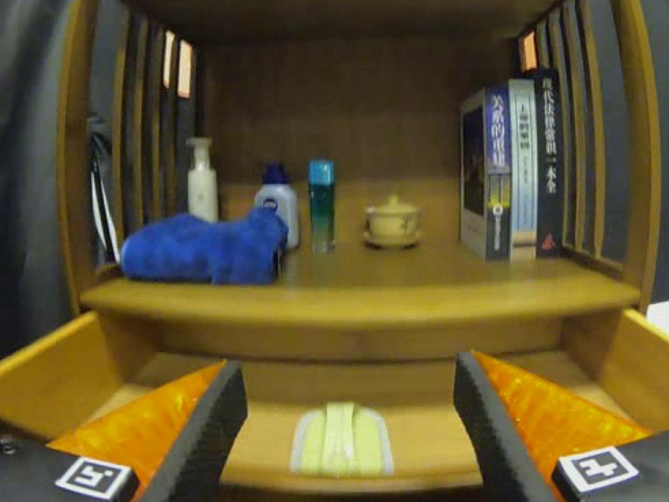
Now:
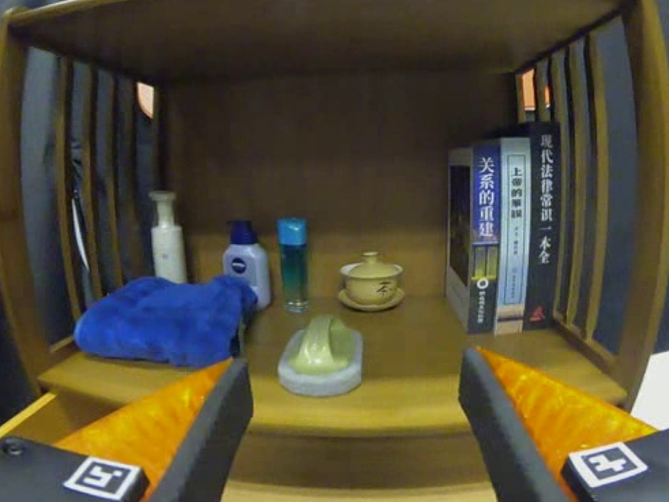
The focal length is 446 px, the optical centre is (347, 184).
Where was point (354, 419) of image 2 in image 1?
[390, 316]
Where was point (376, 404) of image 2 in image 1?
[407, 307]
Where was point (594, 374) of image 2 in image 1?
[604, 281]
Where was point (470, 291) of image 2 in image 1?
[486, 219]
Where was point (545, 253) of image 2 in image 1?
[552, 183]
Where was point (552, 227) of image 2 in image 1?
[557, 159]
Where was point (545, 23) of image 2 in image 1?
out of view
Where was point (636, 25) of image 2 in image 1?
out of view
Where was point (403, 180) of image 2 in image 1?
[420, 132]
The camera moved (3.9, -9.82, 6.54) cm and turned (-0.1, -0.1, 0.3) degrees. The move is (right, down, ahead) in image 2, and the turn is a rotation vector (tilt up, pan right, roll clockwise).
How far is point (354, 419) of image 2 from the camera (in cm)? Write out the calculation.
In image 1: (390, 316)
Lens distortion: too large to triangulate
Estimated depth: about 33.5 cm
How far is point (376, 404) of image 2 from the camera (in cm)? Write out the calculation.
In image 1: (407, 307)
Lens distortion: too large to triangulate
Estimated depth: about 36.1 cm
